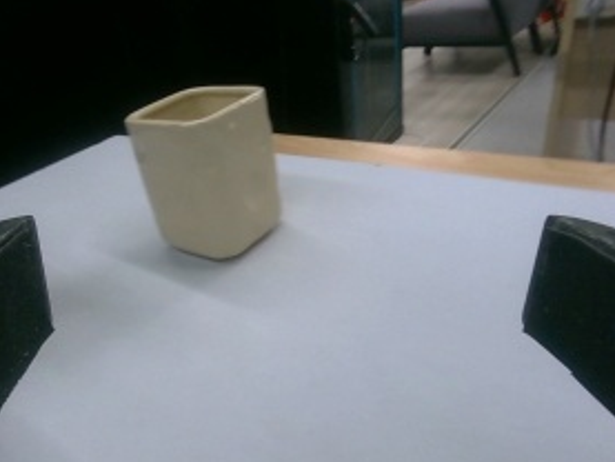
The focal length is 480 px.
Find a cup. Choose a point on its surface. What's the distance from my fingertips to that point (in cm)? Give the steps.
Where the fingertips would meet: pixel (290, 272), depth ≈ 11.2 cm
Cup: pixel (212, 183), depth ≈ 32.0 cm
Ahead = object depth - fingertip depth = 32.0 - 11.2 = 20.8 cm
Right of the fingertips ≈ -3.5 cm
Down from the fingertips ≈ -4.7 cm
Straight-line distance = √(ahead² + right² + down²) = √(20.8² + (-3.5)² + (-4.7)²) = 21.6 cm
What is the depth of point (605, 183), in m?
0.41
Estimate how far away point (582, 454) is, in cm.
19.4
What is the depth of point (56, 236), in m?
0.44
